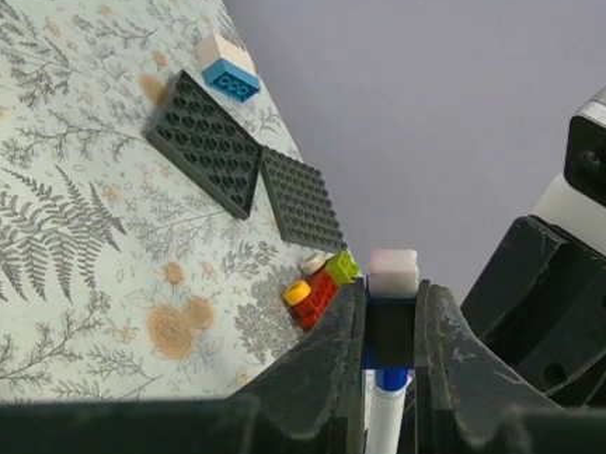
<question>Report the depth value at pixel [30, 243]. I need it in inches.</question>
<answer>16.9 in</answer>
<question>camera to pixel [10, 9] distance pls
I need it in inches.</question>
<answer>20.7 in</answer>
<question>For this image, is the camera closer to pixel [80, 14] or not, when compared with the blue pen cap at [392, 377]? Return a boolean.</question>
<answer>False</answer>
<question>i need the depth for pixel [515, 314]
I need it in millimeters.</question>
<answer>219 mm</answer>
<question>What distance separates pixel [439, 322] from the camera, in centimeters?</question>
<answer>10.7 cm</answer>
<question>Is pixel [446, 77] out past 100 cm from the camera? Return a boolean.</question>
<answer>False</answer>
